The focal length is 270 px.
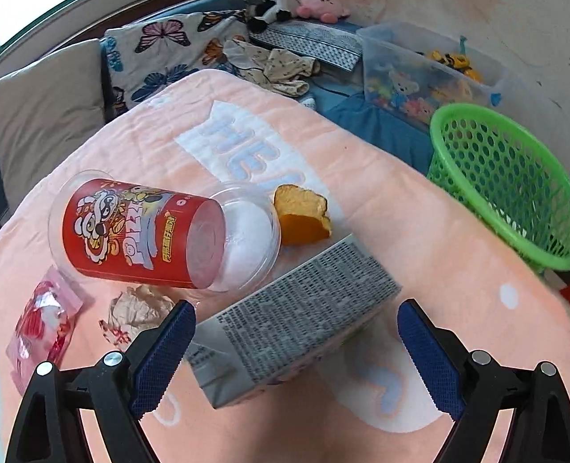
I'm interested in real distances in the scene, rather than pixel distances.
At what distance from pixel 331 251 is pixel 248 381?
0.07 meters

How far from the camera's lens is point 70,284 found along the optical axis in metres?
0.20

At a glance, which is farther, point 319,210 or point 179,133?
point 179,133

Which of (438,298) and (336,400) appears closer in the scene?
(336,400)

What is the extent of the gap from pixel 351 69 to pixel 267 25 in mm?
470

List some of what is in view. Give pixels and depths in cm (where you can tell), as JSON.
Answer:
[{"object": "grey printed milk carton", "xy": [295, 317], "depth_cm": 12.0}, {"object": "pink blanket", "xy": [451, 246], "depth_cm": 19.5}, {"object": "orange peel", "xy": [300, 215], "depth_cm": 19.8}, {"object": "pink wrapper", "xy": [45, 326]}, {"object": "clear lid", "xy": [251, 240]}]

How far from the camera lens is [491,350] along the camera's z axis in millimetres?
147

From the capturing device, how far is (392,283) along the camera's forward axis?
0.407 ft

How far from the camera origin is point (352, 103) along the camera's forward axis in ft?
2.62

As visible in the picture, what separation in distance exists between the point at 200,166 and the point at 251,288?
0.479 ft

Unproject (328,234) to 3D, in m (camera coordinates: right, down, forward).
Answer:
(0.032, 0.002, 0.201)

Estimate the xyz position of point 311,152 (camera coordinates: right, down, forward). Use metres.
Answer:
(0.026, -0.079, 0.265)

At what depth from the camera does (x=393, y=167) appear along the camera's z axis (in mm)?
246

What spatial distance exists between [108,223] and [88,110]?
900mm

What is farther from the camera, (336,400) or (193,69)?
(193,69)

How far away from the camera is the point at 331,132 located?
0.917 ft

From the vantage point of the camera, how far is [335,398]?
15.0 cm

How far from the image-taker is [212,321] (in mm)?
121
